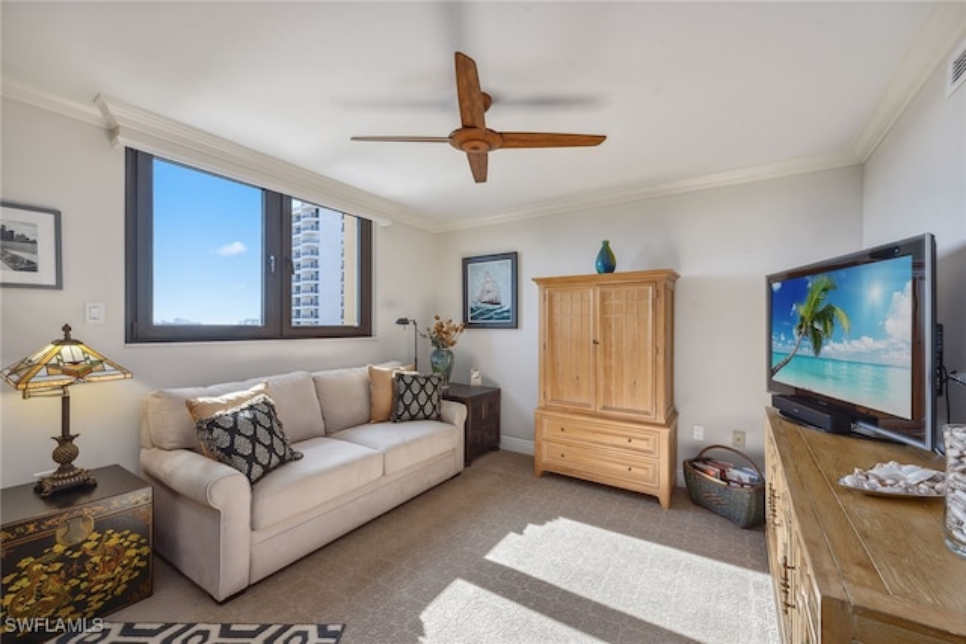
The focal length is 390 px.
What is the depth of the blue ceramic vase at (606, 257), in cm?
301.2
